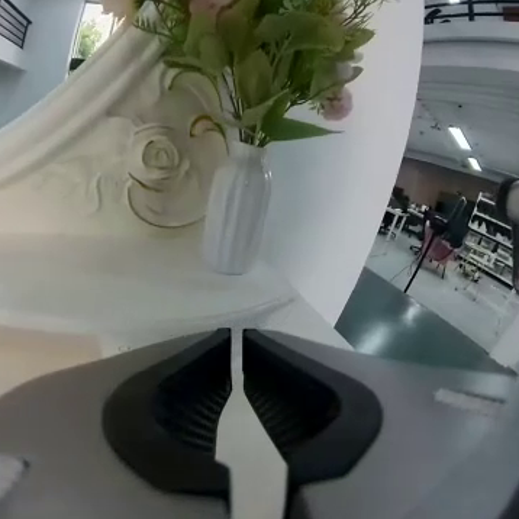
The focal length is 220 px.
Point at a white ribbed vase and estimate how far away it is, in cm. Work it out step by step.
Location: (238, 210)
Edges: (222, 272), (251, 145)
Size in pixels = sqrt((251 - 222)^2 + (272 - 145)^2) = 130 px
Real size: about 12.1 cm
Distance from the camera = focal length * real size / size in pixels = 220 * 12.1 / 130 = 20.5 cm
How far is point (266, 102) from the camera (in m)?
0.154
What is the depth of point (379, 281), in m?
2.260
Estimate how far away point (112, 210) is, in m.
0.217
